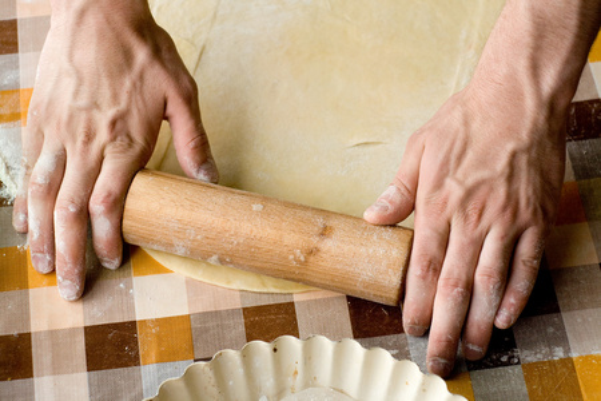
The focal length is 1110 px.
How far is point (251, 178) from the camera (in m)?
0.783
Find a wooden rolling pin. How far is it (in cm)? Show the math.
Pixel: (267, 237)
Opposite edges: (126, 202), (406, 266)
Size in pixels = √((406 − 126)² + (266 − 202)²) = 287 px
True size ≈ 18.5 cm
Distance from the camera = focal length × true size ÷ size in pixels = 1110 × 18.5 ÷ 287 = 71.6 cm
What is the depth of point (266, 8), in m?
0.853
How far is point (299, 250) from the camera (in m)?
0.708
